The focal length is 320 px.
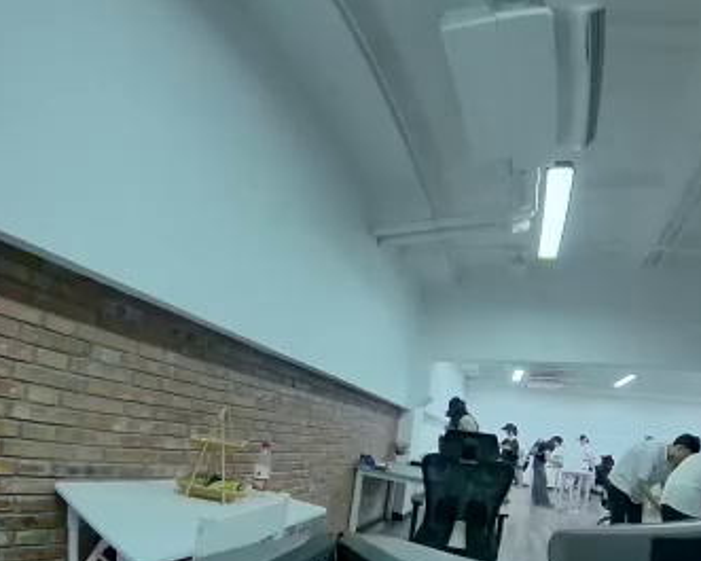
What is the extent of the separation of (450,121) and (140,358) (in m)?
2.419

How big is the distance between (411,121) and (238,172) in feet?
4.614

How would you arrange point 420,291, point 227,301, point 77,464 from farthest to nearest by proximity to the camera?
point 420,291, point 227,301, point 77,464

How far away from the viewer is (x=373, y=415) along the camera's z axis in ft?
9.488

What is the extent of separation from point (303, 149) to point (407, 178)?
3.468 feet

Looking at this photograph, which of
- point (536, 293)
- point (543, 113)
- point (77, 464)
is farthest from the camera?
point (536, 293)

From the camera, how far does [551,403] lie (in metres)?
4.674

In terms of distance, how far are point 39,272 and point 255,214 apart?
95.0 cm

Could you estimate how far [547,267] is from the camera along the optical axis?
360.2 cm

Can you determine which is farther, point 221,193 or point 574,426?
point 574,426

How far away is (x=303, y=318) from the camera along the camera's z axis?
1.801 metres

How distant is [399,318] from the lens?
3.320 meters

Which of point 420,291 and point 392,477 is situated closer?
point 392,477

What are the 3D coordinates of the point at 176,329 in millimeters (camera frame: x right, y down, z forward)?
(-708, 170, 1200)

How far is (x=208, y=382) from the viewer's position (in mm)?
1297

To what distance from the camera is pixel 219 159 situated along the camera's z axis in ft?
4.486

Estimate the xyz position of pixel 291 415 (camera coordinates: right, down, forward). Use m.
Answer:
(-0.358, 0.805, 1.780)

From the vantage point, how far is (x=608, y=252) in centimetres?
312.0

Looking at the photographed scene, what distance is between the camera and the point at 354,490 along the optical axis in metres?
2.373

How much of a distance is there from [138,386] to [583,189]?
10.928ft

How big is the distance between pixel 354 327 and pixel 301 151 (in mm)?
1242

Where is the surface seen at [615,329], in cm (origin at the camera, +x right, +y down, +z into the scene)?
(286.9, 34.7, 296.5)

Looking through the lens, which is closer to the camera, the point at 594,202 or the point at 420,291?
the point at 594,202
